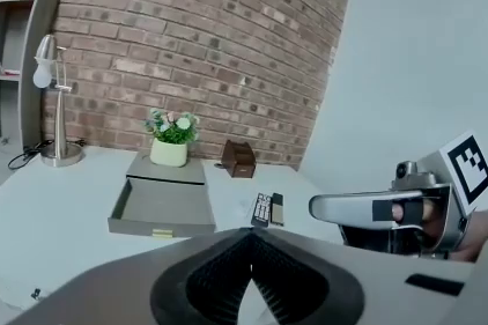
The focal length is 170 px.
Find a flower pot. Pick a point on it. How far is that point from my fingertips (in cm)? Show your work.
Where the fingertips would meet: at (260, 225), depth ≈ 11.0 cm
Flower pot: at (170, 155), depth ≈ 54.7 cm
Forward = object depth - fingertip depth = 54.7 - 11.0 = 43.7 cm
Right of the fingertips ≈ -26.4 cm
Down from the fingertips ≈ -1.8 cm
Distance = sqrt(forward^2 + right^2 + down^2) = sqrt(43.7^2 + (-26.4)^2 + (-1.8)^2) = 51.1 cm
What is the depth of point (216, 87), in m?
0.742
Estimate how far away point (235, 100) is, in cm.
79.6
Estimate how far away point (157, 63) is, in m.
0.609
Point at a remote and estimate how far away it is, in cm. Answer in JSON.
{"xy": [263, 211], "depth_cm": 51.7}
